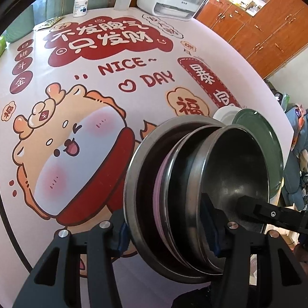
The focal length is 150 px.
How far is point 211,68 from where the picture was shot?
1.080ft

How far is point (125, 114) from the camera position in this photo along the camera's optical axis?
0.198m

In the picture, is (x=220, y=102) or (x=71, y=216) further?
(x=220, y=102)

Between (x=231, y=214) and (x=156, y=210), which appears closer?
(x=156, y=210)

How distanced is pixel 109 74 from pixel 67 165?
0.164 meters

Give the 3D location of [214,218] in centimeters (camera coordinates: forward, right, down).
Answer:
(7.8, 3.7, 3.9)

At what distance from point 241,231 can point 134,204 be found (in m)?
0.065

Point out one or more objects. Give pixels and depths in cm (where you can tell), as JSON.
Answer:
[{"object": "printed cartoon tablecloth", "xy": [72, 141], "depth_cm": 16.3}, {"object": "white appliance", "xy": [167, 7]}, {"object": "bottle", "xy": [80, 7]}, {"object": "pink bowl", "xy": [156, 191]}]

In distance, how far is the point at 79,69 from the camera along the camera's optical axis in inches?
7.96

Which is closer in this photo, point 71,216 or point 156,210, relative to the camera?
point 156,210

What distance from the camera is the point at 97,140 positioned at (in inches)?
6.82

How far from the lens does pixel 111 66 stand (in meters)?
0.224

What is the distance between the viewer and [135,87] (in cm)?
22.2

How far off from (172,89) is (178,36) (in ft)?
0.964

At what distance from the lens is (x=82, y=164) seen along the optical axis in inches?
6.24

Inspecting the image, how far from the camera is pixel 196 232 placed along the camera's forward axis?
0.074 metres

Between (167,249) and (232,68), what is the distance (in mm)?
545

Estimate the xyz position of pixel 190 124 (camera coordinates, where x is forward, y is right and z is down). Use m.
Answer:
(0.121, 0.031, -0.026)
